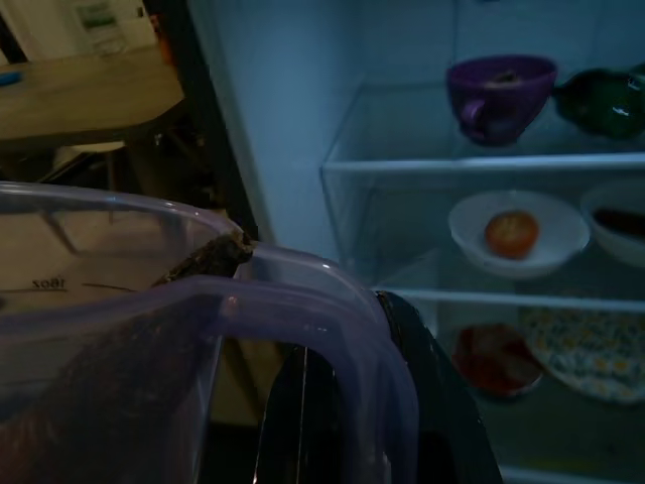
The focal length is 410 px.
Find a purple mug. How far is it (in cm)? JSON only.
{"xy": [500, 93], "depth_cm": 34.6}
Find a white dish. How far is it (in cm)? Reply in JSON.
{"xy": [562, 237], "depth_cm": 46.4}
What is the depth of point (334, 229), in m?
0.473
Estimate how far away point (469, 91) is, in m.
0.356
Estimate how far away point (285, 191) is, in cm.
35.5
